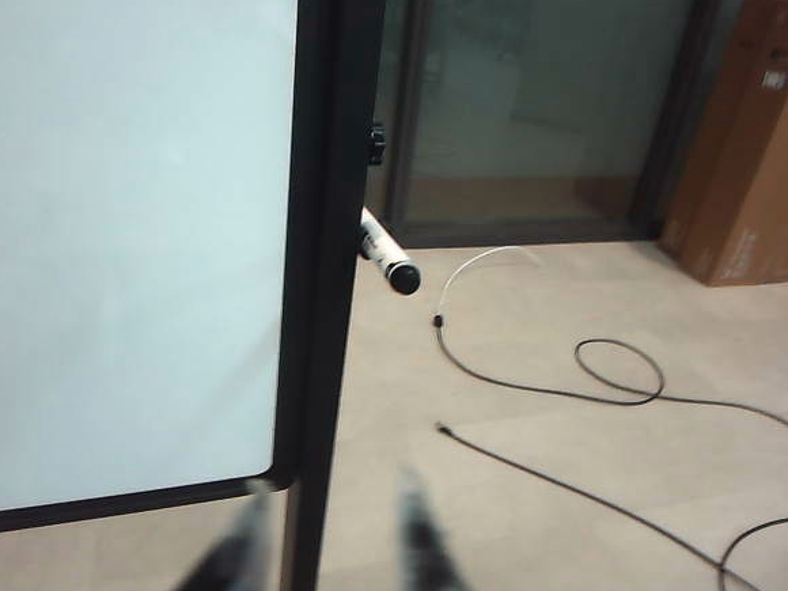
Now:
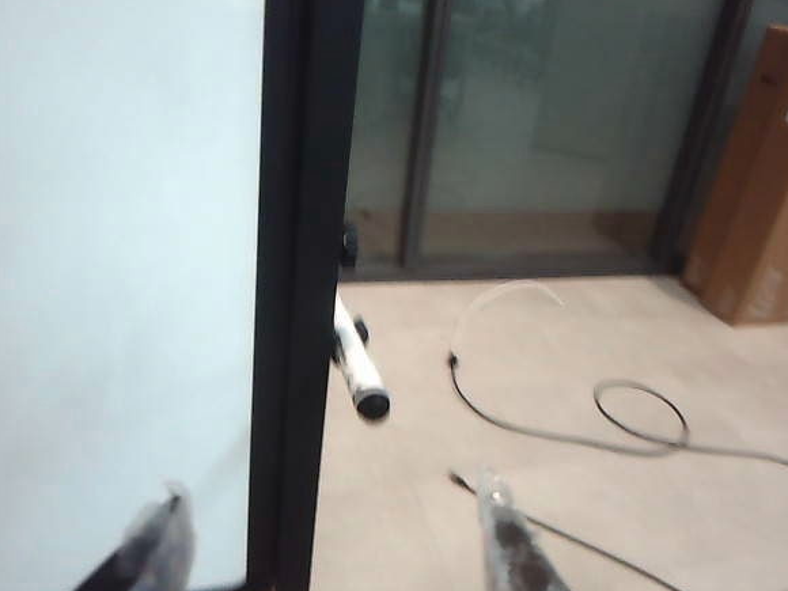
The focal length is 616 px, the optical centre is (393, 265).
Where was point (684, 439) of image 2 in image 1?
[660, 390]
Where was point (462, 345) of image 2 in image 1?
[447, 306]
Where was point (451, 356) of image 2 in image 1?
[437, 317]
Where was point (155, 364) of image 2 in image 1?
[195, 254]
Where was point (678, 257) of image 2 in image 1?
[656, 223]
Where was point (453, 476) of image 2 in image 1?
[439, 426]
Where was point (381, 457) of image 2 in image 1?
[371, 410]
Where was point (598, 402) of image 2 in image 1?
[578, 358]
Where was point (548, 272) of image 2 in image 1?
[530, 237]
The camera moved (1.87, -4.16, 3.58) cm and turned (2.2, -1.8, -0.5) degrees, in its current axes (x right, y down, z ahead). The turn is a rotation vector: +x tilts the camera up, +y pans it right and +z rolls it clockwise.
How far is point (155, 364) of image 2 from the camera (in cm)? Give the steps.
Match in image 1: (195, 254)
Lens distortion: small
With the camera's turn undone = (195, 254) rotated by (-2.2, 1.8, 0.5) degrees = (216, 276)
Parallax in y = 276 - 364 = -88 px
Pixels from centre = 276 - 265 = 11 px
Depth = (focal length * move down - pixels from centre * move ahead) / parallax = (616 * (-4.16) - 11 * 3.58) / (-88) = (-2562.56 - 39.38) / (-88) = -2601.94 / (-88) = 29.6 cm
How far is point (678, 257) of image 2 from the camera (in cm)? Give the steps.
Match in image 1: (656, 223)
Lens distortion: small
With the camera's turn undone = (656, 223) rotated by (-2.2, 1.8, 0.5) degrees = (679, 249)
Parallax in y = 249 - 257 = -8 px, too small to triangulate
Estimated depth: about 257.3 cm
